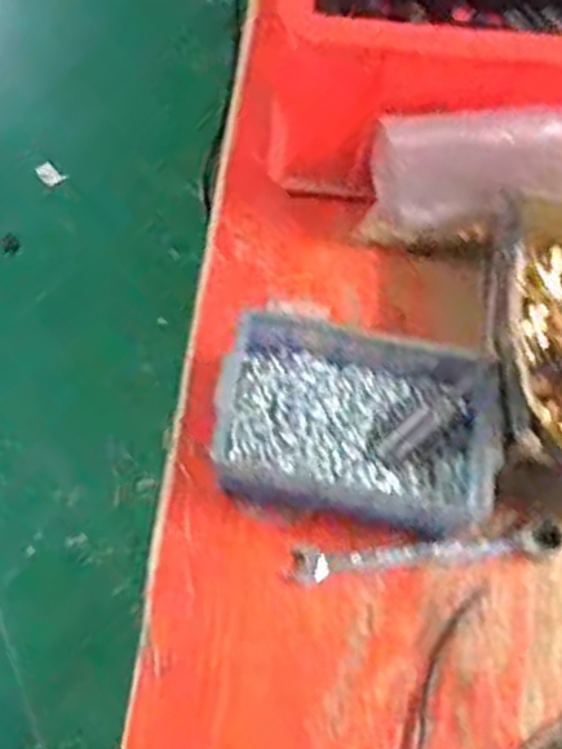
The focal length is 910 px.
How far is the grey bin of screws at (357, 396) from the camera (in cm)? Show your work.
Opposite edges: (213, 398), (506, 454)
True size ≈ 16.4 cm
Size in the image = sqrt((506 - 213)^2 + (454 - 398)^2) = 298 px
Distance = focal length * true size / size in the image = 910 * 16.4 / 298 = 50.1 cm
